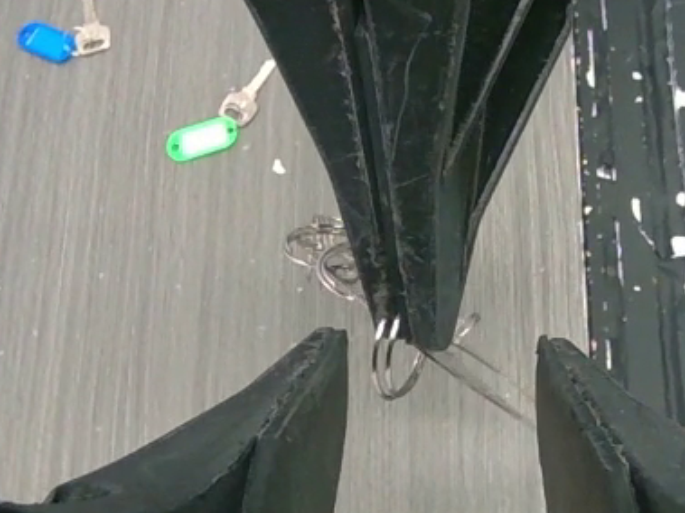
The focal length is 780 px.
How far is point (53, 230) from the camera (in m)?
0.508
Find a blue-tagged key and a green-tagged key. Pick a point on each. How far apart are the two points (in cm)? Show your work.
Blue-tagged key: pixel (47, 40), depth ≈ 54.3 cm
Green-tagged key: pixel (208, 138), depth ≈ 51.0 cm
Difference in the image plane ≈ 14.4 cm
Depth difference = 54.3 - 51.0 = 3.3 cm
Distance = √(difference in the image plane² + depth difference²) = √(14.4² + 3.3²) = 14.8 cm
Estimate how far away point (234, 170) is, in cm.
50.5
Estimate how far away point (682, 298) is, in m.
0.449
